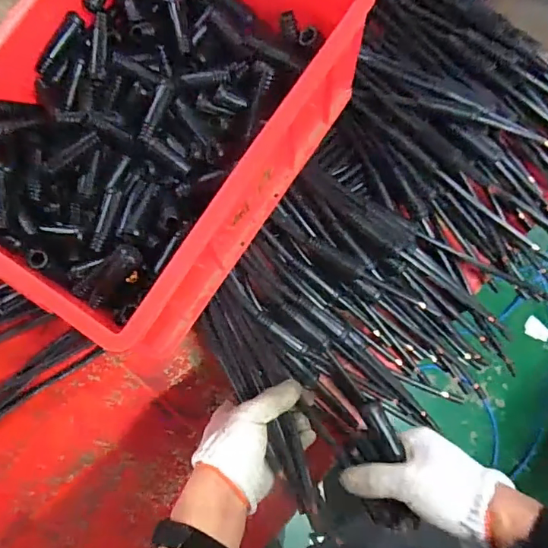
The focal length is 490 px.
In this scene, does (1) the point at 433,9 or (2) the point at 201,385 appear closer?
(2) the point at 201,385

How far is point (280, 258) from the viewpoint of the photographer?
59.8cm

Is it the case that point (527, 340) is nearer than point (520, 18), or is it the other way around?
point (520, 18)

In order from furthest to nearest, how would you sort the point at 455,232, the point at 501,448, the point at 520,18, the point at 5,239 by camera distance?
the point at 501,448
the point at 520,18
the point at 455,232
the point at 5,239

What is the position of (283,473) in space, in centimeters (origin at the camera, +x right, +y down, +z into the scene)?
(0.8, 20.3, 48.1)

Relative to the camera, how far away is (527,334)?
1.53 metres

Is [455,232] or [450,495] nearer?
[450,495]

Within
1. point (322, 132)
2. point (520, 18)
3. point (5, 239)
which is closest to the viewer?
point (5, 239)

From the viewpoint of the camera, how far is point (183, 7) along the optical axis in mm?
578

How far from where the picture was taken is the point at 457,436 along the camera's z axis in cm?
143.0

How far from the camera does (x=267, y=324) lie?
1.871ft

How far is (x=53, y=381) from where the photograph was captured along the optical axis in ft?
1.90

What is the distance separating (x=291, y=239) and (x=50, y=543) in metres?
0.46

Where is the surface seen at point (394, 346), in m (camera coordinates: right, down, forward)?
(0.150, 0.095, 0.636)

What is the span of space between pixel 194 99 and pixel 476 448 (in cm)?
131.1

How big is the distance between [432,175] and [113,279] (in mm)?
411

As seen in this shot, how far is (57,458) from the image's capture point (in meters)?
0.56

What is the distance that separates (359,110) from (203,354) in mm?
359

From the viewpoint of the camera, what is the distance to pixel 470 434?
1431 millimetres

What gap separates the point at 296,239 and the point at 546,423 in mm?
1312

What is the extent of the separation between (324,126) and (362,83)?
0.08 metres

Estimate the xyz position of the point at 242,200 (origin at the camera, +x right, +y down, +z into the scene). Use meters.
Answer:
(-0.033, -0.070, 0.487)

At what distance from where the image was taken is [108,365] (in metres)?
0.59
